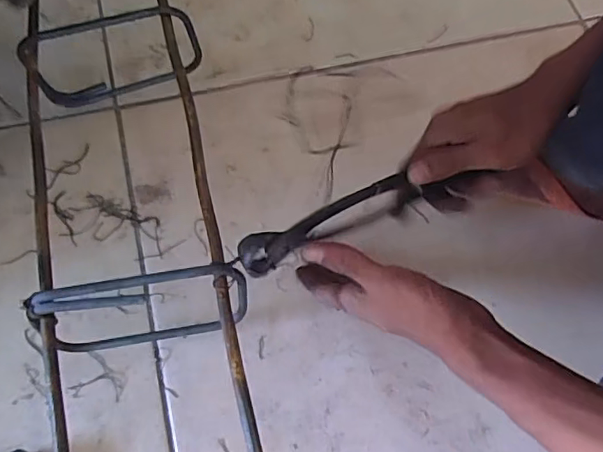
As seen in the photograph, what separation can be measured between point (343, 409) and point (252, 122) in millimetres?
271

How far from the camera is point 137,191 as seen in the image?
48.1cm

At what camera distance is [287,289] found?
0.452 meters

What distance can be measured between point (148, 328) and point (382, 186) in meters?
0.219

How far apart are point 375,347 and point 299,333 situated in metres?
0.062

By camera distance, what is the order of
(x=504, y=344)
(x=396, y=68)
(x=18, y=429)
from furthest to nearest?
1. (x=396, y=68)
2. (x=18, y=429)
3. (x=504, y=344)

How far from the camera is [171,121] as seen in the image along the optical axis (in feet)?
1.676

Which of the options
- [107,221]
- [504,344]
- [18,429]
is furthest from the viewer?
[107,221]

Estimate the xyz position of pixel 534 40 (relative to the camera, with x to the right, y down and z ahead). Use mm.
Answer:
(248, -196, 578)

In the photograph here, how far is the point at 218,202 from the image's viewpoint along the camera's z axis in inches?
19.05

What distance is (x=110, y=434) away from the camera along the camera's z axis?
40.4 cm

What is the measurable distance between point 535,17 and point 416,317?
1.393 ft

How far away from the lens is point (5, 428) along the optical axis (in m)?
0.399

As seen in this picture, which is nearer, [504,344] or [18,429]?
[504,344]

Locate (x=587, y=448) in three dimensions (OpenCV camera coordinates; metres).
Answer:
(0.155, 0.120, 0.294)

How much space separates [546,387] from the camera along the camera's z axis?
313mm

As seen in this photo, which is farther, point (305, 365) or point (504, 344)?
point (305, 365)

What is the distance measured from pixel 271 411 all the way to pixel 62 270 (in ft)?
0.667

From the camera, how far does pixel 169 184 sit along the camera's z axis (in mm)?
484

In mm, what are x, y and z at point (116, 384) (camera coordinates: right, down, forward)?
(-142, 122, 417)

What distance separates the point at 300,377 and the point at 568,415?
0.640 feet

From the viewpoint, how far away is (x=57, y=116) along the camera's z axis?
512 mm
